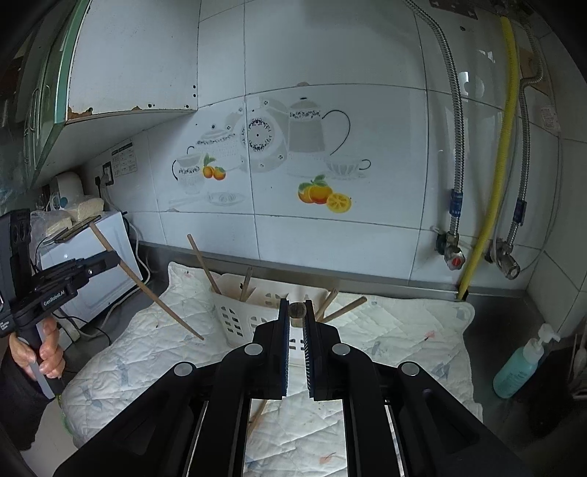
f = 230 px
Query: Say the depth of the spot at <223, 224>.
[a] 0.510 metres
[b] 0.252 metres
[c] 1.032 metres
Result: a
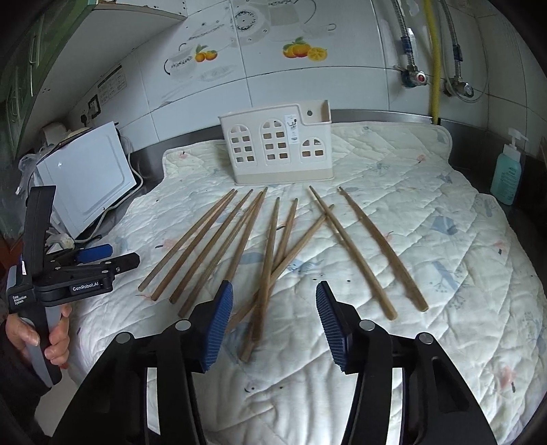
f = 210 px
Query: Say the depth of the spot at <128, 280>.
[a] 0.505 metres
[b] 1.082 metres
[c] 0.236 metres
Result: c
